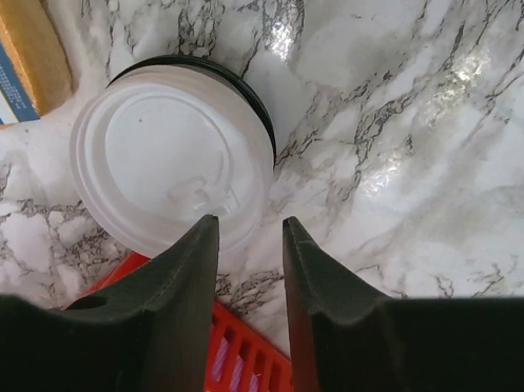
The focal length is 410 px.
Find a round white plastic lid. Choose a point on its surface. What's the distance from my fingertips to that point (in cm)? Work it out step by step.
Where the fingertips would meet: pixel (249, 222), depth ≈ 14.9 cm
Round white plastic lid: pixel (170, 149), depth ≈ 18.9 cm
Forward = object depth − fingertip depth = 18.9 − 14.9 = 4.0 cm
Right of the fingertips ≈ -3.8 cm
Down from the fingertips ≈ -2.8 cm
Straight-line distance = √(forward² + right² + down²) = √(4.0² + (-3.8)² + (-2.8)²) = 6.2 cm
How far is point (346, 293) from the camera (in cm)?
7.7
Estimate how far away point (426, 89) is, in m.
0.191
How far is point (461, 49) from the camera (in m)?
0.180
